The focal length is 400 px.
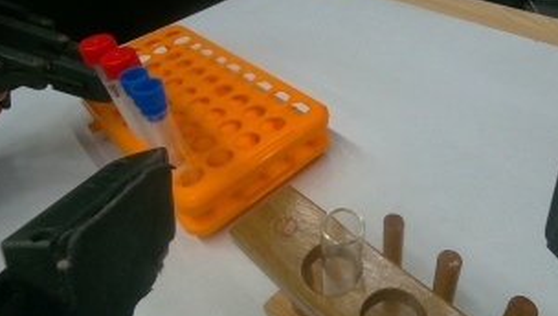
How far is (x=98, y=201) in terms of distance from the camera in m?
0.068

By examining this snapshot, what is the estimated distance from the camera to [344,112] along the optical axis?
35.1 centimetres

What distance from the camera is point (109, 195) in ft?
0.226

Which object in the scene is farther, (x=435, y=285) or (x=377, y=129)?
(x=377, y=129)

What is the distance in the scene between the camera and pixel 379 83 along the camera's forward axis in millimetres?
373

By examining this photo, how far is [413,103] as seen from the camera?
0.341 metres

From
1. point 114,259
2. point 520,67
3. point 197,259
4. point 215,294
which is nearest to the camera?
point 114,259

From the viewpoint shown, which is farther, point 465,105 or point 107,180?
point 465,105

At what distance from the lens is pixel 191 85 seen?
0.339 m

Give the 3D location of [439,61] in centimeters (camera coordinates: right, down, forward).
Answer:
(16.0, -9.6, 37.9)

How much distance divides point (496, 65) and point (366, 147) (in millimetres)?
166

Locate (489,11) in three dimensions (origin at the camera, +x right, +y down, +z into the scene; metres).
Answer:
(0.264, -0.183, 0.469)

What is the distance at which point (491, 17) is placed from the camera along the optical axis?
458 millimetres

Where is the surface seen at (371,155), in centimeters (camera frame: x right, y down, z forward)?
(7.3, -0.2, 30.7)

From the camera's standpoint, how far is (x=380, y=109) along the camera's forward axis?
34.4 centimetres

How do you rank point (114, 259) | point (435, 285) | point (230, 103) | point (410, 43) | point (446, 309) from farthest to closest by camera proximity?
point (410, 43) > point (230, 103) > point (435, 285) > point (446, 309) > point (114, 259)

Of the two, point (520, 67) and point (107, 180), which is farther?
point (520, 67)

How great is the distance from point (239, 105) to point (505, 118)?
0.709 ft

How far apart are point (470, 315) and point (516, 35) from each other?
0.313 m

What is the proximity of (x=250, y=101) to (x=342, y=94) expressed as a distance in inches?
4.13

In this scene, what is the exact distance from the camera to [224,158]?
0.897ft

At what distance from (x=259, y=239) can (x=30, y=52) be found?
0.786ft

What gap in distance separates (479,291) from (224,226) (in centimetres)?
16.7
